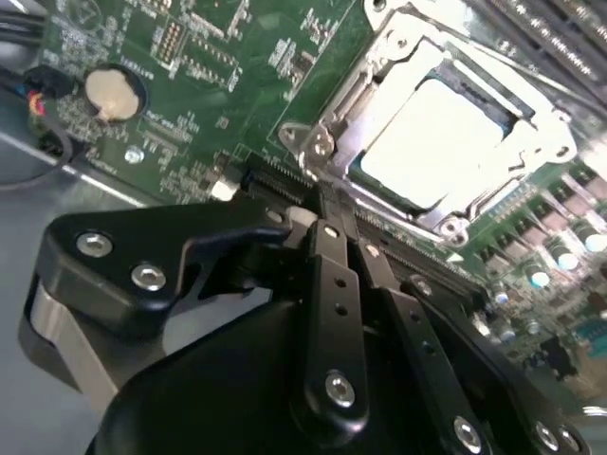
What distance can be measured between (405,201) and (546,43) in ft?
0.244

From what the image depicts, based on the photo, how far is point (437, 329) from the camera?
0.105 metres

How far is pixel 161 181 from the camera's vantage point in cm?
17.2

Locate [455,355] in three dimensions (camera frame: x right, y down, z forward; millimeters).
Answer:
(41, 35, 99)

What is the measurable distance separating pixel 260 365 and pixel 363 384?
0.019 m

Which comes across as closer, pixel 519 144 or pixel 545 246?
pixel 519 144

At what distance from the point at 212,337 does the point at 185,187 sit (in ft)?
0.382

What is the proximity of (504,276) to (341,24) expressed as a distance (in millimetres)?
146

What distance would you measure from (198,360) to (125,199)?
128 millimetres

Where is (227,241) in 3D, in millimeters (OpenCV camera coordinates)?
(-19, 4, 94)

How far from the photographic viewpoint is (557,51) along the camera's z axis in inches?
5.01

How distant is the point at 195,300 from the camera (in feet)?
0.318

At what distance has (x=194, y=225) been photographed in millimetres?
90

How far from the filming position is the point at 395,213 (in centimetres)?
17.0

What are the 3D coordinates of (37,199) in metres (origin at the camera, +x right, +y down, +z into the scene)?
(-0.103, -0.010, 0.145)

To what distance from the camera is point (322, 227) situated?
0.392 feet

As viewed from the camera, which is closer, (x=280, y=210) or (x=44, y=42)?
(x=280, y=210)

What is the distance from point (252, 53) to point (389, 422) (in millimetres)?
124

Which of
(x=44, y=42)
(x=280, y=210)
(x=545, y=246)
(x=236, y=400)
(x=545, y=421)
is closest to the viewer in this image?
(x=236, y=400)

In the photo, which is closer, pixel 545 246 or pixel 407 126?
pixel 407 126

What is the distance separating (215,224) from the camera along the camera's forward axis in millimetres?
95

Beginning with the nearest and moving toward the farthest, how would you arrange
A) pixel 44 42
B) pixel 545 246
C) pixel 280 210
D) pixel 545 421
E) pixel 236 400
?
pixel 236 400
pixel 545 421
pixel 280 210
pixel 44 42
pixel 545 246

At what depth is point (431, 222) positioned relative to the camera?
168mm
